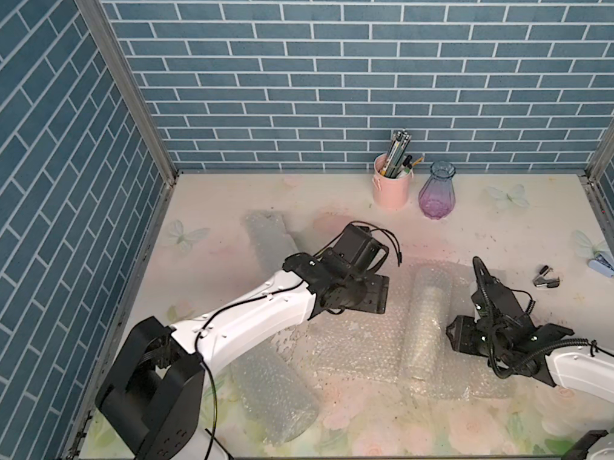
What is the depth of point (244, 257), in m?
1.056
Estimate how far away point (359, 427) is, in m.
0.821
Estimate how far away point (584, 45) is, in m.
0.981
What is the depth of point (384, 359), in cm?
90.0
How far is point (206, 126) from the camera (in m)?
1.152
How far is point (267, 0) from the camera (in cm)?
90.3
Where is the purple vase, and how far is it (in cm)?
(438, 193), 107.3 cm
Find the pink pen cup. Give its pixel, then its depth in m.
(390, 192), 1.123 m
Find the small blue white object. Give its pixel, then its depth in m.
(603, 263), 1.031 m
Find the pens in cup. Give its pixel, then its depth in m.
(398, 163), 1.101 m
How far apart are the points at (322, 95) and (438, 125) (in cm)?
30.7
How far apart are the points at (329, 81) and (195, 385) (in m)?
0.782
